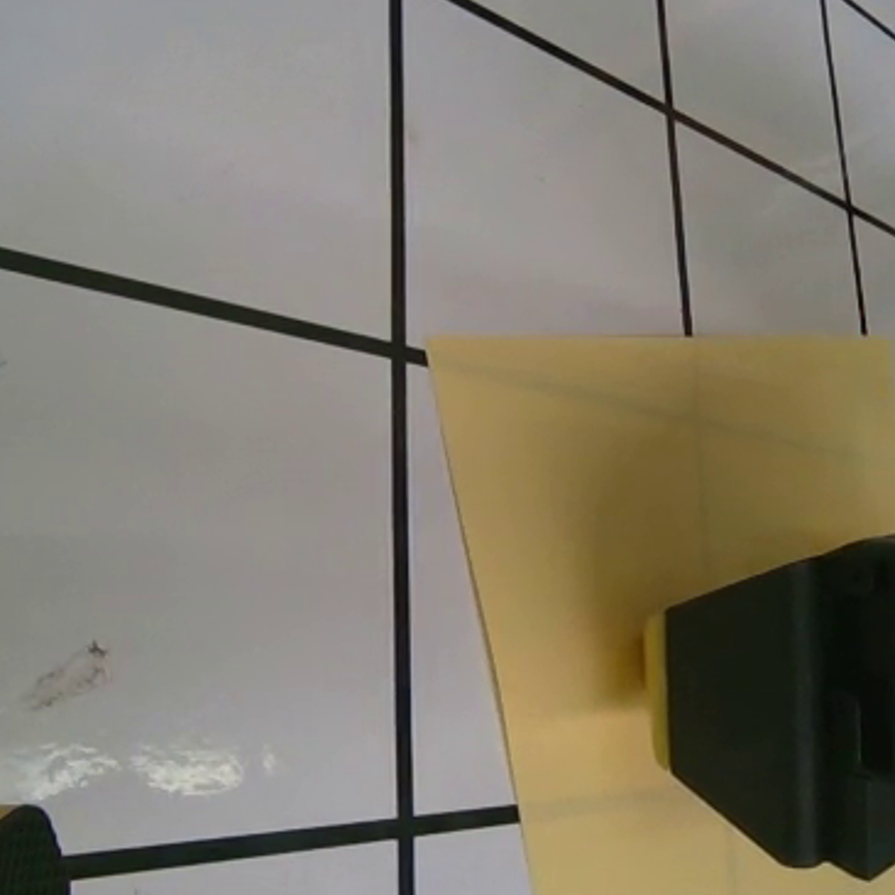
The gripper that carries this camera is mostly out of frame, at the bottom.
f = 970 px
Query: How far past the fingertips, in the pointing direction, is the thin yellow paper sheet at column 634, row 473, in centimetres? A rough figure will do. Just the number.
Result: 16
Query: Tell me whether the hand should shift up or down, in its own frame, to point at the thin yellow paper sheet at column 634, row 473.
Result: down
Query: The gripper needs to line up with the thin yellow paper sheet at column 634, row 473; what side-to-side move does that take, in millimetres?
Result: right by 29
